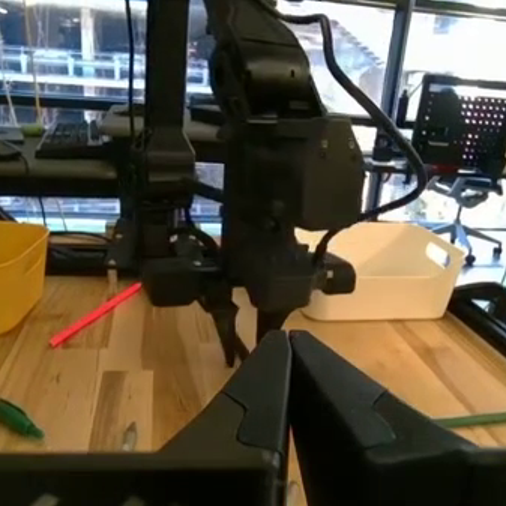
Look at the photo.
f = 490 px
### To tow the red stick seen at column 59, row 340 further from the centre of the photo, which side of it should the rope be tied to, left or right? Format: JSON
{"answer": "left"}

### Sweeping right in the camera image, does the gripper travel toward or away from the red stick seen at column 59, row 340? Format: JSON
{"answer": "away from"}

